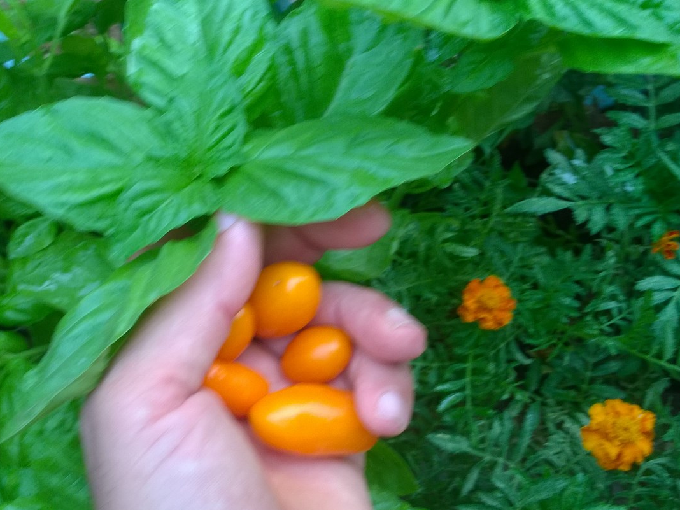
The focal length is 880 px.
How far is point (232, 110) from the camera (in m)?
0.270
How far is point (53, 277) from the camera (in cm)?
34.4
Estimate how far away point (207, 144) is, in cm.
27.5
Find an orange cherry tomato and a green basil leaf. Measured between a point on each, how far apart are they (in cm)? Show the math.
Orange cherry tomato: at (310, 421), depth: about 30.8 cm
Green basil leaf: at (91, 169), depth: about 27.1 cm
Difference in the image plane: about 10.9 cm
Depth difference = 30.8 - 27.1 = 3.7 cm
Straight-line distance = sqrt(difference in the image plane^2 + depth difference^2) = sqrt(10.9^2 + 3.7^2) = 11.5 cm
